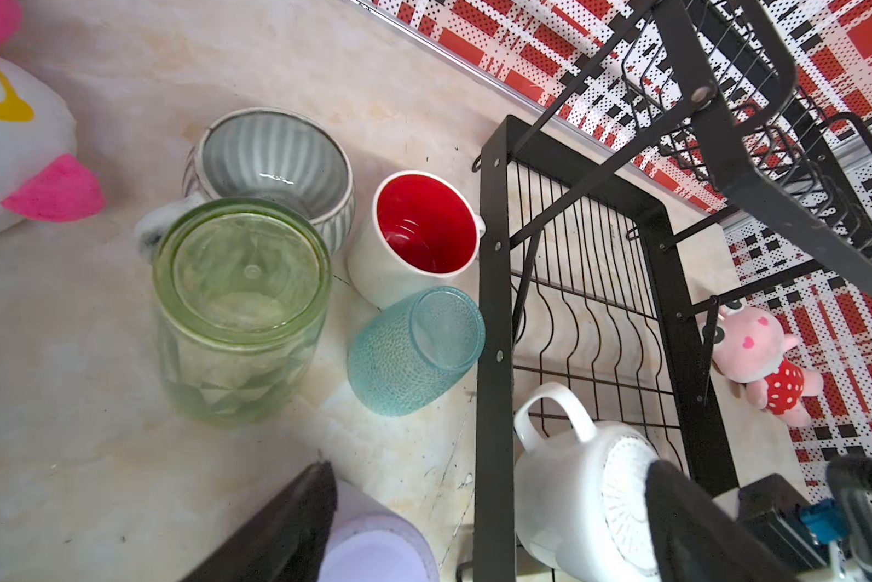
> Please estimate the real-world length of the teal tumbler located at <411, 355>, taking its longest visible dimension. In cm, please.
It comes to about 10.8 cm.
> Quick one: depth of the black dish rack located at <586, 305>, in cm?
It's 42.6 cm away.
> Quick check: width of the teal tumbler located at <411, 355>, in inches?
2.5 in, roughly.
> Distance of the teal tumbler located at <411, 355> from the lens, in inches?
Its depth is about 8.6 in.
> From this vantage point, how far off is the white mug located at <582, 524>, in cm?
Maybe 21.3 cm.
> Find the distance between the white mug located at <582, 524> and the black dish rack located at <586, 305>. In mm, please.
Around 242 mm, point to point.
